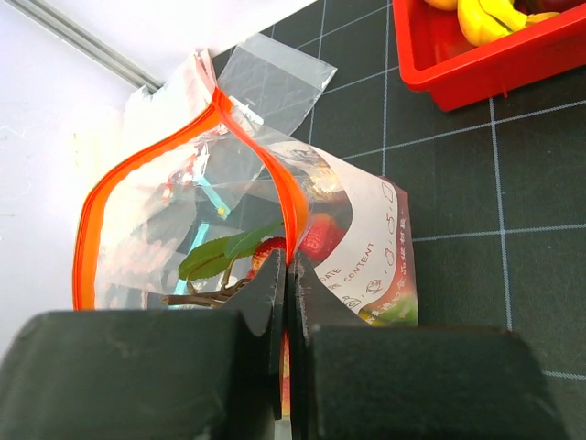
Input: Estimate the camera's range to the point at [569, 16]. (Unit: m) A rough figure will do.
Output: 0.25 m
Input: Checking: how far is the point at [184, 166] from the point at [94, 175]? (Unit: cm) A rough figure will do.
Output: 60 cm
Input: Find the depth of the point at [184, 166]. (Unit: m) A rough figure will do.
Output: 0.20 m
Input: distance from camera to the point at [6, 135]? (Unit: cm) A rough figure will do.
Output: 61 cm
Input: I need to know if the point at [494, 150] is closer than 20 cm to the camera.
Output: nope
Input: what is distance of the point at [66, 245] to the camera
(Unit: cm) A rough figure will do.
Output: 66 cm
